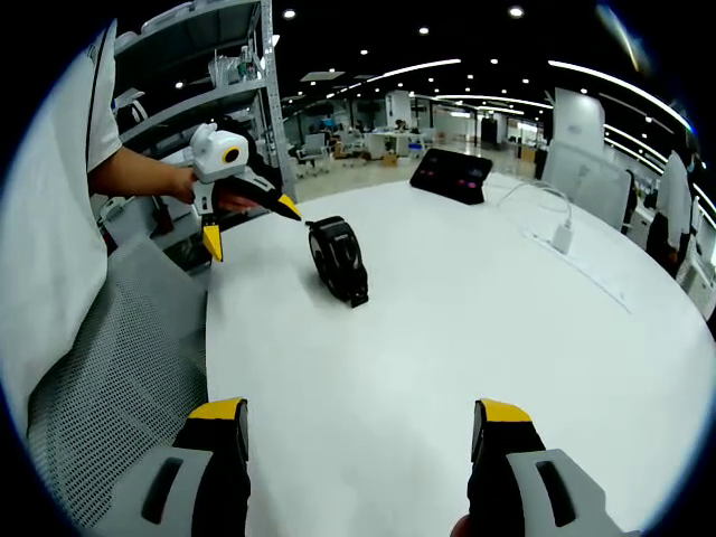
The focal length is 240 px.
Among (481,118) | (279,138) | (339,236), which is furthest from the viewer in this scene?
(481,118)

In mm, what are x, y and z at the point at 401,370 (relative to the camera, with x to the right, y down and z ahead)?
(36, 76, 198)

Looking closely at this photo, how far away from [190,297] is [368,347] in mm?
287

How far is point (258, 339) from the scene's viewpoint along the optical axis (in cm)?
24.8

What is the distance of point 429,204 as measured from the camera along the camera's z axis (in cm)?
52.4

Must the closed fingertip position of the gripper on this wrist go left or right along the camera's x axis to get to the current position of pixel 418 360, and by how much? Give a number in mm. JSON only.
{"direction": "right", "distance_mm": 49}

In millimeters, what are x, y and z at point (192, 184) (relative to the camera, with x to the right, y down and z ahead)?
(-248, -149, 264)

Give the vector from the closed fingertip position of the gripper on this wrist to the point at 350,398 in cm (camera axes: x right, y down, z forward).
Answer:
(-1.2, 3.2, 5.4)

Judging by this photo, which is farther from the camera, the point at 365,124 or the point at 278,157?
the point at 365,124

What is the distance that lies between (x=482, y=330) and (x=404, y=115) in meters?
5.988

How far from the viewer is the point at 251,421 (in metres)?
0.168

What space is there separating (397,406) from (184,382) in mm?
233

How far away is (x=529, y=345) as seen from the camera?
19.3 cm

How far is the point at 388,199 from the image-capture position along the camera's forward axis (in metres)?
0.565

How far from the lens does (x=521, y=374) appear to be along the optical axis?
0.563ft

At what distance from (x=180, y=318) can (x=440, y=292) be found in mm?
345

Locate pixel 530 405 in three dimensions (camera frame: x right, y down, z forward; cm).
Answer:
(14.7, 10.5, 14.6)

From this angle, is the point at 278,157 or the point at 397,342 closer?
the point at 397,342

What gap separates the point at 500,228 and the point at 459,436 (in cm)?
39.9

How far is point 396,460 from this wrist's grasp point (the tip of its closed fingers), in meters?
0.069

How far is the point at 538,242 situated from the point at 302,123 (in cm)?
576.9

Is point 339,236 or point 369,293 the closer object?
point 339,236

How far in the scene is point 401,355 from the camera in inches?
8.38

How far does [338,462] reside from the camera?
137 mm

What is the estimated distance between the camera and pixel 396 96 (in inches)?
165.75

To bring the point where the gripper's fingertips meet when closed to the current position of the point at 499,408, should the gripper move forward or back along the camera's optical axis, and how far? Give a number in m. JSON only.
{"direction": "back", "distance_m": 0.040}

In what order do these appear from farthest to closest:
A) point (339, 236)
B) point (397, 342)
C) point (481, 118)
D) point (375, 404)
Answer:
point (481, 118) > point (339, 236) > point (397, 342) > point (375, 404)
